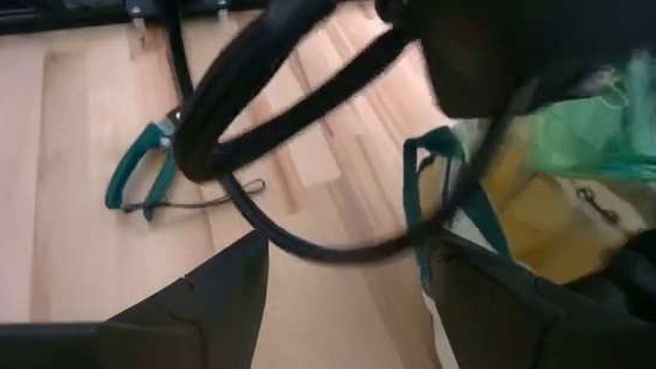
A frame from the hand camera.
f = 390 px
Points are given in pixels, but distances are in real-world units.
distance from the point at <34, 116> to the point at <404, 86> is roughly 0.41 metres
distance from the point at <406, 81> to the point at <483, 356> is roughly 0.45 metres
distance from the point at <345, 286> to the point at <92, 79> is roughly 0.36 metres
Measured from the camera, the point at <92, 79> is 0.42 metres away.
Checking the point at <24, 232> against the point at <483, 356>, the farther from the camera turns out to be the point at <24, 232>.
The photo places the point at <404, 86> at a depth of 0.48 metres.
Relative to the point at <345, 286>, the point at <34, 116> is further back by 0.06 metres.
